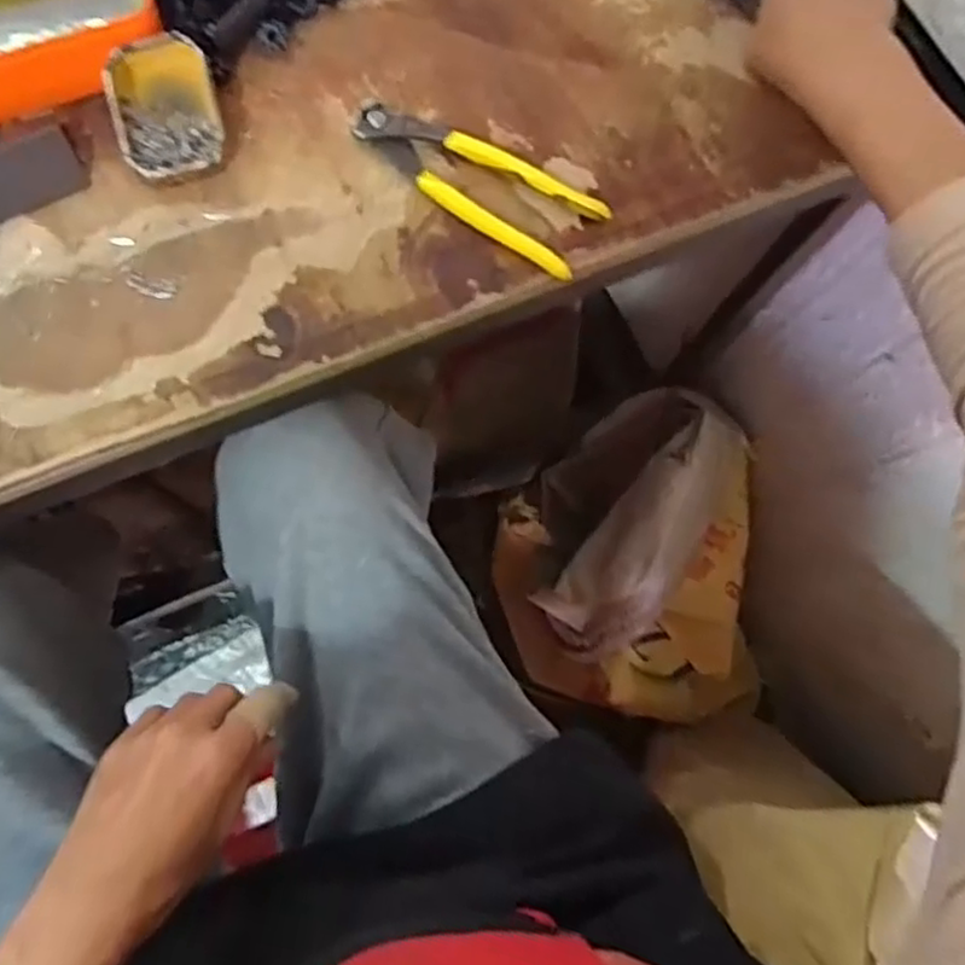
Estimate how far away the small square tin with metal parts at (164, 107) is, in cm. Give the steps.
Edge pixels: (146, 38), (183, 179)
Physical size ≈ 9.0 cm
Size in pixels = √((183 − 146)² + (179 − 38)²) = 146 px
Focal length ≈ 800 px
Distance from the camera = focal length × physical size / size in pixels = 800 × 9.0 / 146 = 49.3 cm
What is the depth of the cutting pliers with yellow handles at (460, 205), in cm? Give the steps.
Edge pixels: (353, 134), (567, 263)
Physical size ≈ 15.4 cm
Size in pixels = √((567 − 353)² + (263 − 134)²) = 250 px
Distance from the camera = focal length × physical size / size in pixels = 800 × 15.4 / 250 = 49.3 cm
